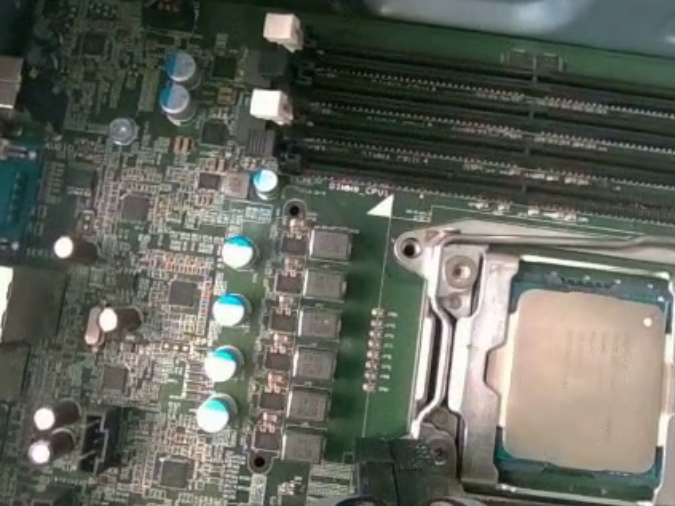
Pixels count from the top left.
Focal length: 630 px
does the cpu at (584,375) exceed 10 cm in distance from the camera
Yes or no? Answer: Yes.
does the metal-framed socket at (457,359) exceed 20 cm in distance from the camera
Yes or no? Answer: No.
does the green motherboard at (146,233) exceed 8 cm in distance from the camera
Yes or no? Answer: Yes.
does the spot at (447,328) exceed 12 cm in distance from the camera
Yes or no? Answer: Yes.
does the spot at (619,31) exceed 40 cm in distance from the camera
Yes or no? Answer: No.
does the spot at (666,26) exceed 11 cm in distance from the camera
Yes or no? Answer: Yes.
